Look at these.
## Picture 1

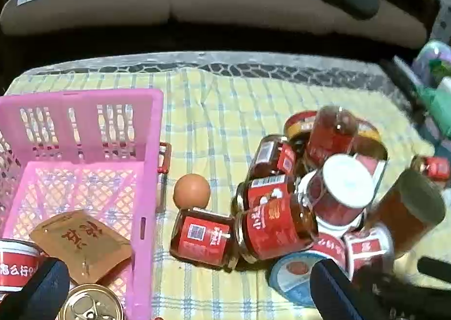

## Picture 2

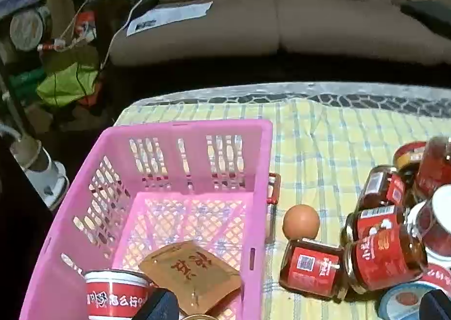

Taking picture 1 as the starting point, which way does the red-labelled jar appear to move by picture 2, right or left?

right

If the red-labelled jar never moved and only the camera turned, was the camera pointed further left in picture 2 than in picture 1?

yes

